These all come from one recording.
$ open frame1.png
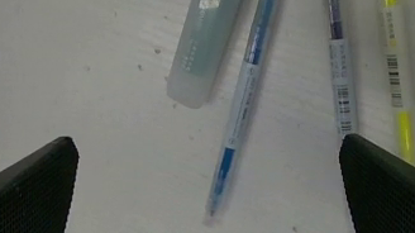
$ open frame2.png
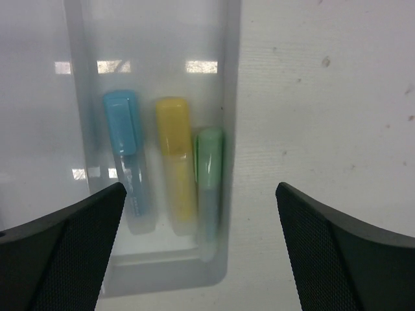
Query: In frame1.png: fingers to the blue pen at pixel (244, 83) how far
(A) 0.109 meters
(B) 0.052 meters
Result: A
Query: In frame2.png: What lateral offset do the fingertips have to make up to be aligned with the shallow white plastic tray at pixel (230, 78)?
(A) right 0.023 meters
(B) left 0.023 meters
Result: A
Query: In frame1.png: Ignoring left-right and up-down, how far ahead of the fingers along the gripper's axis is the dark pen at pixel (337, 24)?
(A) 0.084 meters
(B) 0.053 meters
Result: A
